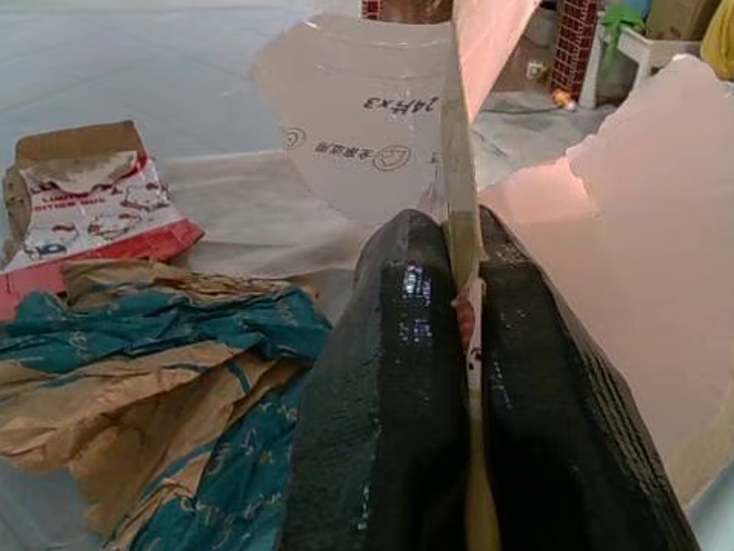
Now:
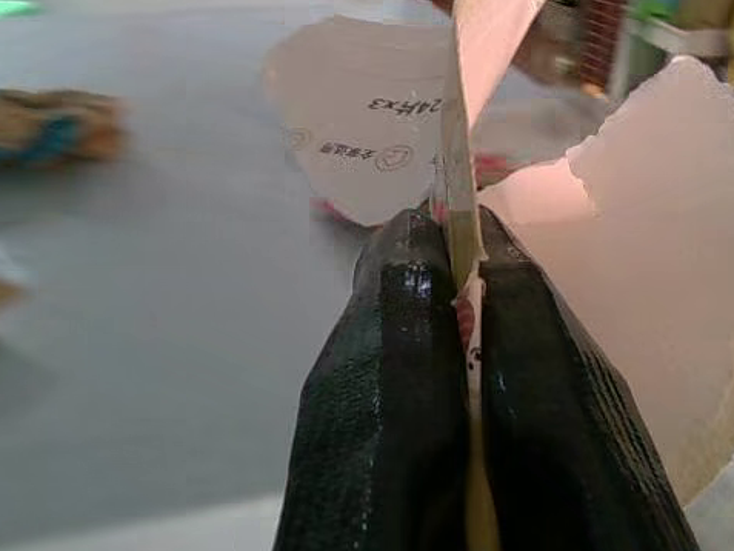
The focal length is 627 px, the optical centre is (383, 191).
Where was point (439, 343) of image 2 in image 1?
on the gripper
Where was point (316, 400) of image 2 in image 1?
on the gripper
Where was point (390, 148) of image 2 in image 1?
moved
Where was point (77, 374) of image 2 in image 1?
out of view
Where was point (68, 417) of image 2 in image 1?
out of view
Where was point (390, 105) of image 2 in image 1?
moved
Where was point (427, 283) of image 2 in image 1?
on the gripper
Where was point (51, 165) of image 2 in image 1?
out of view
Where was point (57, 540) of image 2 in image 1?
out of view
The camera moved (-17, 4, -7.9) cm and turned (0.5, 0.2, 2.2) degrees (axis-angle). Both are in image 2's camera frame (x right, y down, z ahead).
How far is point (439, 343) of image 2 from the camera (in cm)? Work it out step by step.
Same point in image 1: it moves with the camera, so can't triangulate
Depth by eye ≈ 6.3 cm
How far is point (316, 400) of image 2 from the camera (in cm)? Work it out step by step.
Same point in image 1: it moves with the camera, so can't triangulate
Depth by eye ≈ 6.2 cm
